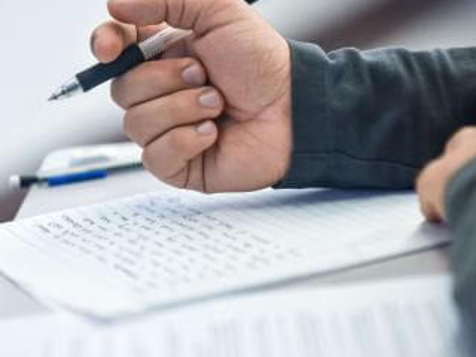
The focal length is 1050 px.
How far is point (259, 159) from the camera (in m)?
0.695
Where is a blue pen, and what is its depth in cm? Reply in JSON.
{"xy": [57, 179], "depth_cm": 83.3}
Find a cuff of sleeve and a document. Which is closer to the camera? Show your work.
Cuff of sleeve: at (308, 116), depth ~ 68.3 cm
Document: at (197, 243), depth ~ 59.7 cm
Depths: 59.7 < 68.3
Closer: document
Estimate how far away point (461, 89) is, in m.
0.694
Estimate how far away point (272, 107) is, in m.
0.702
